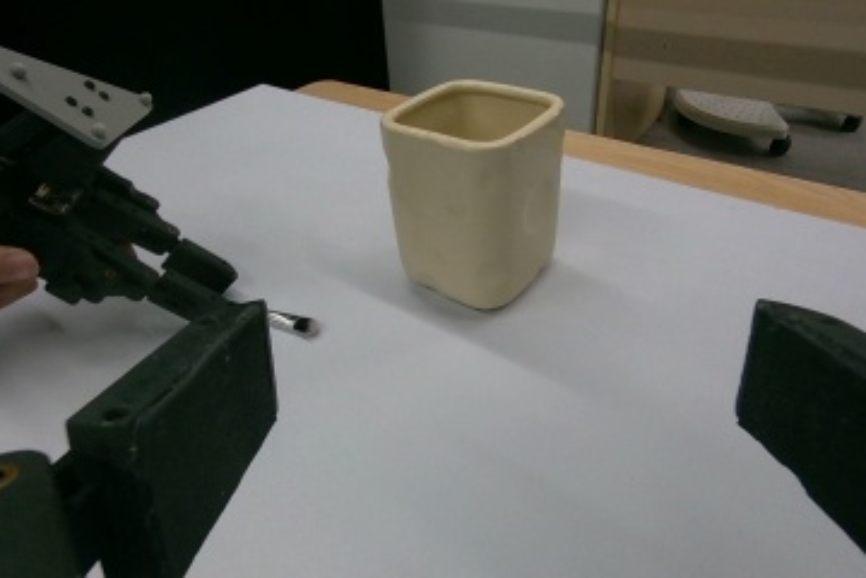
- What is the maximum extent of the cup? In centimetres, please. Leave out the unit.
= 13.4
